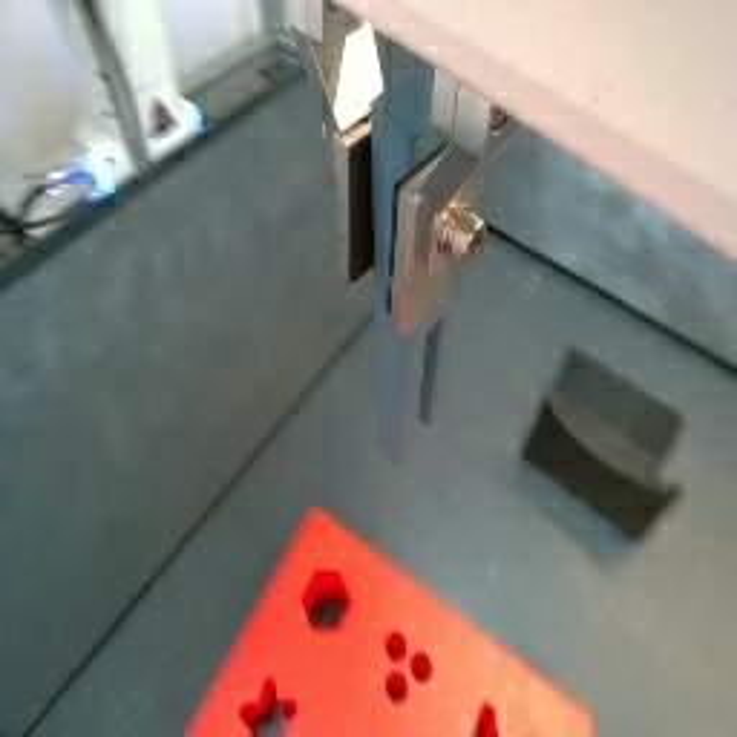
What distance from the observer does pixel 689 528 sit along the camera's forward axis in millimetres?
420

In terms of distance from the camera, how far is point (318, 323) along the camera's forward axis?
1.637ft

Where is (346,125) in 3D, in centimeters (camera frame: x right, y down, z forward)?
(-0.3, -4.9, 12.0)

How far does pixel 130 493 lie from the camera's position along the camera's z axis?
0.38 meters

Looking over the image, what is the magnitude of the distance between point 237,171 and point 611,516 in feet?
1.44

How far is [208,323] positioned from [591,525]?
1.276 feet

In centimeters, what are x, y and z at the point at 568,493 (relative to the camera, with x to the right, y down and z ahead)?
(20.3, 8.9, 43.7)

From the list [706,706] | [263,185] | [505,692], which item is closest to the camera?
[505,692]

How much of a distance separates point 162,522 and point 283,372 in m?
0.16

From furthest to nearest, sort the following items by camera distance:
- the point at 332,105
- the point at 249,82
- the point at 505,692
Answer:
1. the point at 249,82
2. the point at 505,692
3. the point at 332,105

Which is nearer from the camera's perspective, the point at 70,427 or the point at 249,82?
the point at 70,427

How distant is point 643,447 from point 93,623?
521mm

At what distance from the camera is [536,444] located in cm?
43.6

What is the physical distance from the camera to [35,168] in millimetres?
609

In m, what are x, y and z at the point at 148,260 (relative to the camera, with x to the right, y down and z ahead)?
(-0.187, -0.074, 0.397)

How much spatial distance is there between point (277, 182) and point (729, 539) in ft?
1.67

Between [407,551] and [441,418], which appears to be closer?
[407,551]

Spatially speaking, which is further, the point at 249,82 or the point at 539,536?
the point at 249,82

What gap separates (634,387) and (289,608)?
37.4 cm

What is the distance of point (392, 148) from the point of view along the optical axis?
12.0cm

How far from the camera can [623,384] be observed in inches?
18.09

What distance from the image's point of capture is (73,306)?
1.190 feet

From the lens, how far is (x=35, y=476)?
1.123 feet
